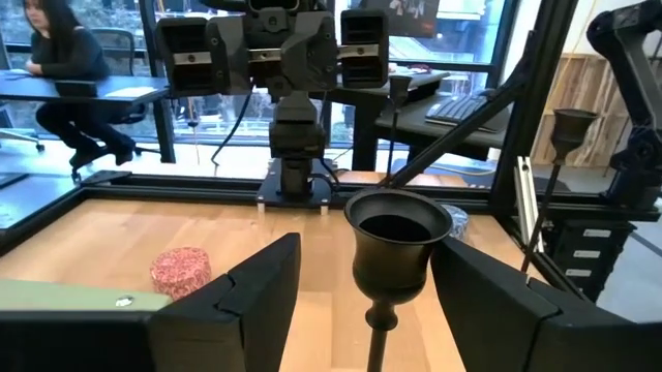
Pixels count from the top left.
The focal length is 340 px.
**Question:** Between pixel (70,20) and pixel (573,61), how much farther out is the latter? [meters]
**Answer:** 0.87 m.

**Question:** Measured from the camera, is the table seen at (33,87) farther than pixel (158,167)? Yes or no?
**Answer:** Yes.

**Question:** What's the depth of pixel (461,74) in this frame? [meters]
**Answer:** 3.21 m.

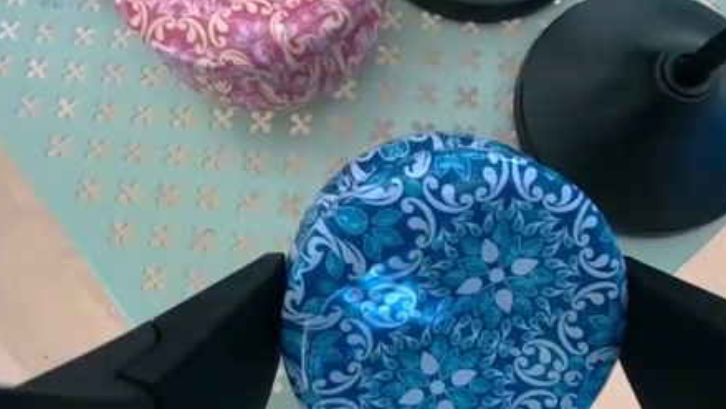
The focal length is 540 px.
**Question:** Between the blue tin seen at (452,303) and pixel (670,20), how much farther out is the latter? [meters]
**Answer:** 0.04 m.

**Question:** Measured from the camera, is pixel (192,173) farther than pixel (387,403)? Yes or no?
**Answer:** Yes.

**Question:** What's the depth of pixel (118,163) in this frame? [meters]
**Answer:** 0.15 m.

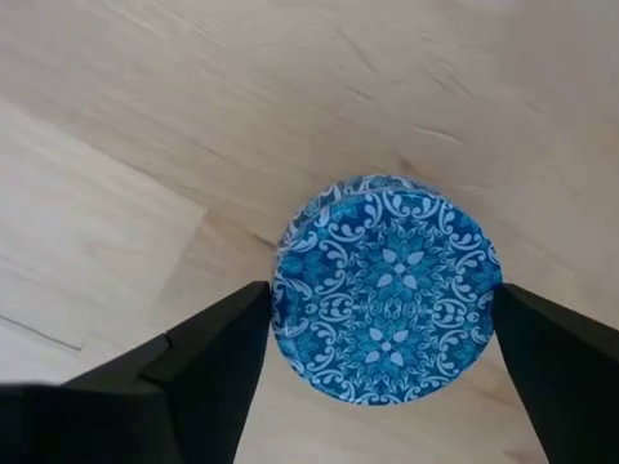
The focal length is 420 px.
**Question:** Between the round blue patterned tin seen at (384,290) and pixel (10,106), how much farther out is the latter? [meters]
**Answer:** 0.03 m.

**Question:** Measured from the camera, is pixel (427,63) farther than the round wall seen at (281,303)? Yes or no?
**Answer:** Yes.

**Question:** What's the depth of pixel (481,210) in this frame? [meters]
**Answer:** 0.14 m.

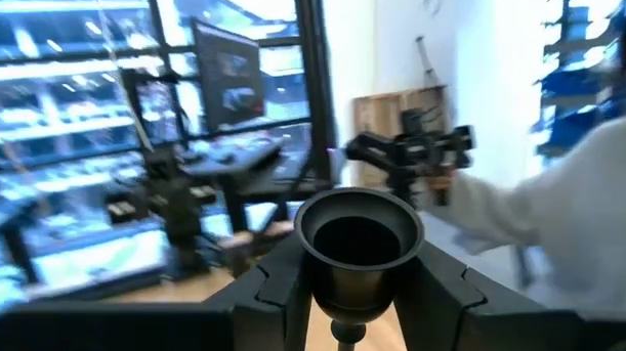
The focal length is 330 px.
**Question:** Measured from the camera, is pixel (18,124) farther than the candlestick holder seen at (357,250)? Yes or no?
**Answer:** Yes.

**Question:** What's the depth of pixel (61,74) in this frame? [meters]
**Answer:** 2.98 m.

